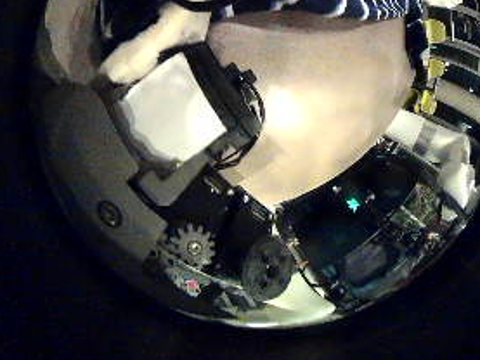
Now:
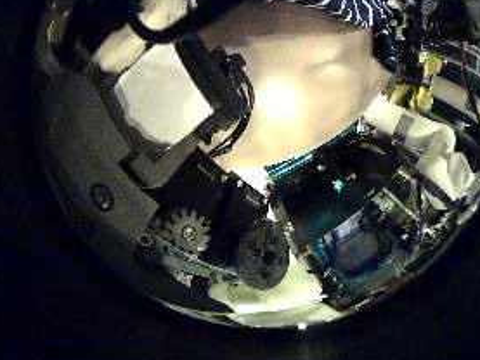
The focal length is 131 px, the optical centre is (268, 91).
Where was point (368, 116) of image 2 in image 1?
[387, 128]
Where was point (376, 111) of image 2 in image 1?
[397, 122]
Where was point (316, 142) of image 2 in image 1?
[341, 168]
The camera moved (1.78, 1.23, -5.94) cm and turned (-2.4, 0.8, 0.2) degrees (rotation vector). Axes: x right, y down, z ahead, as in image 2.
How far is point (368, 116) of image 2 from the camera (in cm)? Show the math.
In image 1: (387, 128)
Lens distortion: too large to triangulate
Depth ≈ 34.3 cm
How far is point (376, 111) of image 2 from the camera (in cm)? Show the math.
In image 1: (397, 122)
Lens distortion: too large to triangulate
Depth ≈ 32.0 cm
